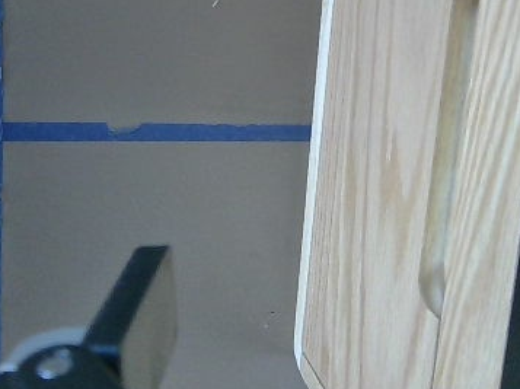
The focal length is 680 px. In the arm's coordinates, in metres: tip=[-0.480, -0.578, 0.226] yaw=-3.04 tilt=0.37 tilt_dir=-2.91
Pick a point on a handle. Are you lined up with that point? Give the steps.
Handle: pixel (453, 101)
Spot straight below the gripper: (209, 110)
Gap right in the picture ≈ 0.062 m
Gap up in the picture ≈ 0.024 m
Picture right, in the arm's axes = (cos(yaw), sin(yaw)) = (cos(-3.04), sin(-3.04)) = (-0.995, -0.101)
Picture up, in the arm's axes = (-sin(yaw), cos(yaw)) = (0.101, -0.995)
Move = gap right × picture right + gap up × picture up = 0.062 × (-0.995, -0.101) + 0.024 × (0.101, -0.995) = (-0.059, -0.030) m
Goal = tip + move = (-0.480, -0.578) + (-0.059, -0.030) = (-0.539, -0.608) m
Distance to move = √((-0.059)² + (-0.030)²) = 0.066 m
Lined up (within 0.02 m)? 0.066 ≥ 0.02, so no
